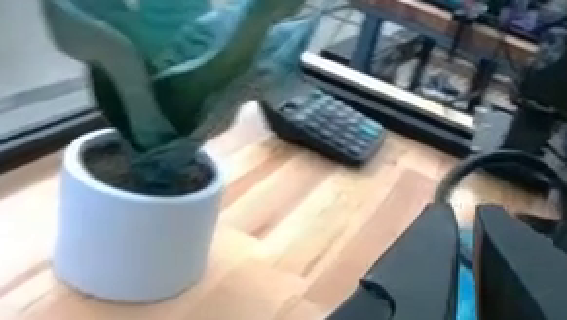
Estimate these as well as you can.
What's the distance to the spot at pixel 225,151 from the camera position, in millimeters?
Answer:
642
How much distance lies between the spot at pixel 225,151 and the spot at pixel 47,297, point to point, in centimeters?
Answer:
26.0
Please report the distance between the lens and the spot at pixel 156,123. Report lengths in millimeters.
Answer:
380
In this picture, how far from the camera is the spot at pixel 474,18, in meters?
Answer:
1.756
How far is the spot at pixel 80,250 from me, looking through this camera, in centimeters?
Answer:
41.1
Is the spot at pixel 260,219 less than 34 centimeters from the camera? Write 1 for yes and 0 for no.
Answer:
0
